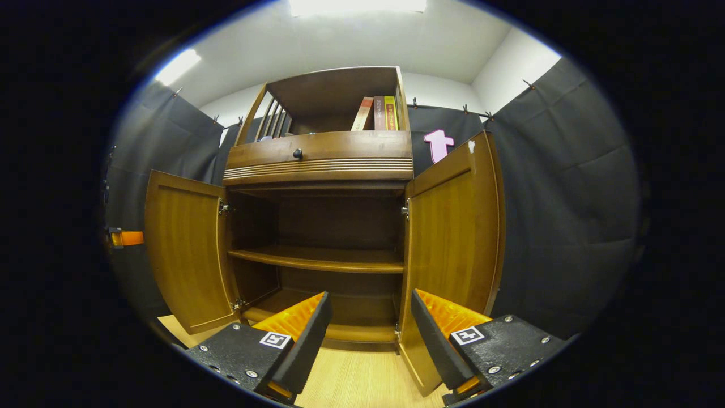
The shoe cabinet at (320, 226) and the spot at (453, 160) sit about 71 cm from each other.
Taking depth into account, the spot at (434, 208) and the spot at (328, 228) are 61 cm apart.
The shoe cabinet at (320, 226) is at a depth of 82 cm.
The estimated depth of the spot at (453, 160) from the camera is 20 cm.
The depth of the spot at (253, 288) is 57 cm.
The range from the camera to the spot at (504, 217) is 13 cm.
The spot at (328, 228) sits 81 cm from the camera.
